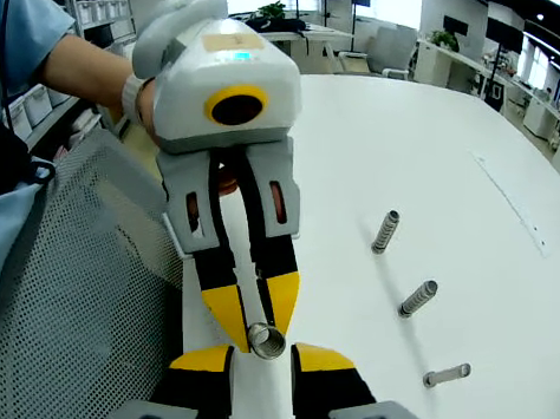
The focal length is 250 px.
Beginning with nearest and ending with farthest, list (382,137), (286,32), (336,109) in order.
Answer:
1. (382,137)
2. (336,109)
3. (286,32)

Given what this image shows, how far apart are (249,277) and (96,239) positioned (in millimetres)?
171

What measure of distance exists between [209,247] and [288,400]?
154mm

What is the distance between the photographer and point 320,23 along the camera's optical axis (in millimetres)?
3559

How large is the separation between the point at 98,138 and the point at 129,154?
4.8 cm

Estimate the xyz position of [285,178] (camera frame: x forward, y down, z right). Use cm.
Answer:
(15.7, -1.9, 0.3)

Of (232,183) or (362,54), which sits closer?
(232,183)

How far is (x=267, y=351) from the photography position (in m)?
0.119

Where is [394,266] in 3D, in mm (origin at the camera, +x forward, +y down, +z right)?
(262, 63, 133)

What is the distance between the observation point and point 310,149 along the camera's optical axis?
415 mm

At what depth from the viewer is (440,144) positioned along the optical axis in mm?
454

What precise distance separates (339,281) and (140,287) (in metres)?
0.223

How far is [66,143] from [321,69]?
2574 mm

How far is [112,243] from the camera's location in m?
0.227

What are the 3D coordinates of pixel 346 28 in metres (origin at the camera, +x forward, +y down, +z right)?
(3.644, -3.392, 1.290)

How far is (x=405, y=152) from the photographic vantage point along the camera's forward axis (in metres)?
0.420

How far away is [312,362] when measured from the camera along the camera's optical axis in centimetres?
8.4

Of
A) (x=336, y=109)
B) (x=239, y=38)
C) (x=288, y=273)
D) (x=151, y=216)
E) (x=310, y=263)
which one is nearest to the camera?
(x=239, y=38)

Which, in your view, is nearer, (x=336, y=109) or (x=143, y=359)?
(x=143, y=359)

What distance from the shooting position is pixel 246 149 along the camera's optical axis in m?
0.152

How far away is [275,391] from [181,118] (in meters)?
0.217

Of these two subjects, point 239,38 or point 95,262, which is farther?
point 95,262

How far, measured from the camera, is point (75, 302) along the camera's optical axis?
155 mm
